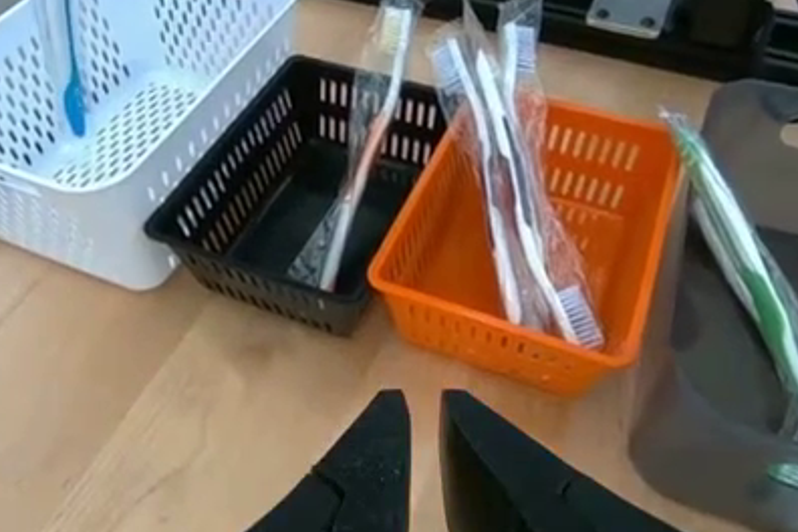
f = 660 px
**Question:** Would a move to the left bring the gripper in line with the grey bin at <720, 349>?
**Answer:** no

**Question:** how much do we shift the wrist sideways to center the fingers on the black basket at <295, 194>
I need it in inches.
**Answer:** left 1.9in

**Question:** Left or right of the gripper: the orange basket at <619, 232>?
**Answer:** right

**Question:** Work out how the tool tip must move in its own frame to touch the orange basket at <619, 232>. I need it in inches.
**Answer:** right 5.2in, down 1.3in, forward 9.9in

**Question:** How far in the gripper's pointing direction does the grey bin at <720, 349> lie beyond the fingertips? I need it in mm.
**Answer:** 190mm

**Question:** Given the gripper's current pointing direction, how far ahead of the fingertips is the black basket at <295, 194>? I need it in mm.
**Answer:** 288mm

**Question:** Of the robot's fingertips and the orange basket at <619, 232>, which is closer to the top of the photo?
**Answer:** the orange basket at <619, 232>

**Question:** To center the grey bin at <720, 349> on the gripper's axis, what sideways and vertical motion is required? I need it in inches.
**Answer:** right 6.4in, down 2.9in

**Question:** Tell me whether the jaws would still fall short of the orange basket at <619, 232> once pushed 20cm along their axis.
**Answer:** yes

